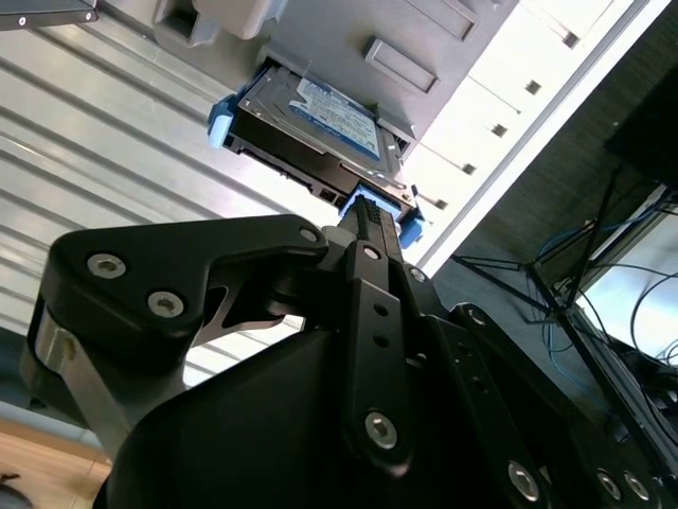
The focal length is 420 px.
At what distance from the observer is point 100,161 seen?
36.6cm

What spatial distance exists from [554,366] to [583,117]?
0.941 metres

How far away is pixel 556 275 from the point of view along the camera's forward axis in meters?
1.376

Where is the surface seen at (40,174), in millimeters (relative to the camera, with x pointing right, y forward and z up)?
(-267, 373, 70)

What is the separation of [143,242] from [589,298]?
1.463m

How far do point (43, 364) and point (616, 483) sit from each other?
109 mm

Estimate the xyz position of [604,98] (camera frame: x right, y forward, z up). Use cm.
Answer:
(71.9, 111.8, 41.5)

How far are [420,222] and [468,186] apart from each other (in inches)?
7.26

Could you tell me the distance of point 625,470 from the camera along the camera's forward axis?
80 mm

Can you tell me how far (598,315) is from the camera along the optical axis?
50.49 inches

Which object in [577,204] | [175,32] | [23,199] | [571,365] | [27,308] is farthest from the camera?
[571,365]

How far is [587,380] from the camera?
1635 mm

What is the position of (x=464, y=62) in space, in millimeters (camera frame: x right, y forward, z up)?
(95, 311, 142)

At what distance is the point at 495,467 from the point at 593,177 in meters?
1.414

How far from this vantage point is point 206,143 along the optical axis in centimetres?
35.7

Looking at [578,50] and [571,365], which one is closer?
[578,50]

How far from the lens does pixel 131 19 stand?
308mm

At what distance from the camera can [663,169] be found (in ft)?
3.290

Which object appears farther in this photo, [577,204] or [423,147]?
[577,204]

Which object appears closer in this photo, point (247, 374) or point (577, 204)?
point (247, 374)

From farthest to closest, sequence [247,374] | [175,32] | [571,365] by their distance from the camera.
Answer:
[571,365] > [175,32] > [247,374]

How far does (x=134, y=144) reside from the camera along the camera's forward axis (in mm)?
358

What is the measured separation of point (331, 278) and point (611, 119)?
133.7 centimetres
